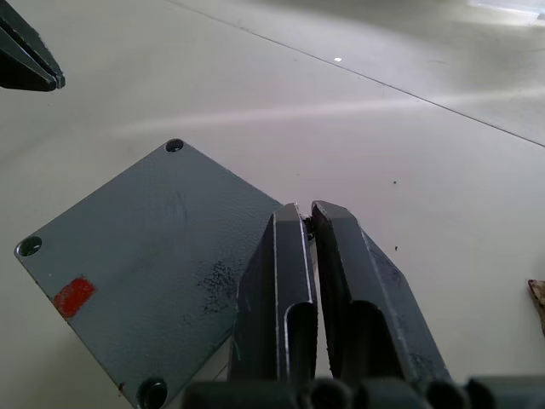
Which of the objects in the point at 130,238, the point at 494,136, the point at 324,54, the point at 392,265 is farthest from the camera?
the point at 324,54

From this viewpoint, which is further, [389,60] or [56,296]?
[389,60]

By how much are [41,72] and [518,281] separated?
0.220 m

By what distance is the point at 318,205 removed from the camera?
103 millimetres

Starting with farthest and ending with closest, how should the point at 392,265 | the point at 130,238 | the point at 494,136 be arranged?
the point at 494,136 → the point at 130,238 → the point at 392,265

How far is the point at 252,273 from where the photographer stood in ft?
0.265

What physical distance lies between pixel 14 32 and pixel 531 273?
0.783 ft

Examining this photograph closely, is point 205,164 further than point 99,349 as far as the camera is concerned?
Yes

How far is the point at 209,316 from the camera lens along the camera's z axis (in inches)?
3.56

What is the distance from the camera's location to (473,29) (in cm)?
30.1

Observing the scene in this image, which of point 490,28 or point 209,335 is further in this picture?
point 490,28

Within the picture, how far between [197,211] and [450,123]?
0.184 metres

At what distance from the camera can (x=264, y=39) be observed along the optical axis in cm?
30.6

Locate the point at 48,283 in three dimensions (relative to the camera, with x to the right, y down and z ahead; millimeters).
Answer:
(-68, 25, 100)

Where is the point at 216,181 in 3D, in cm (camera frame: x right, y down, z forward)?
(-2.0, -0.8, 12.3)

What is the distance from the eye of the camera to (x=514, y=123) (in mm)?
215

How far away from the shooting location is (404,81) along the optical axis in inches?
9.99

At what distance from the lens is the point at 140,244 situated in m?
0.107

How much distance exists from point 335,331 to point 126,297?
0.201ft

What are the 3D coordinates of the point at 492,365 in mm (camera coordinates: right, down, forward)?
(84, 62, 125)

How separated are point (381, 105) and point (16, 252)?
22.2 centimetres

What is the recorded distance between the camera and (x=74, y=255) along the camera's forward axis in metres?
0.106
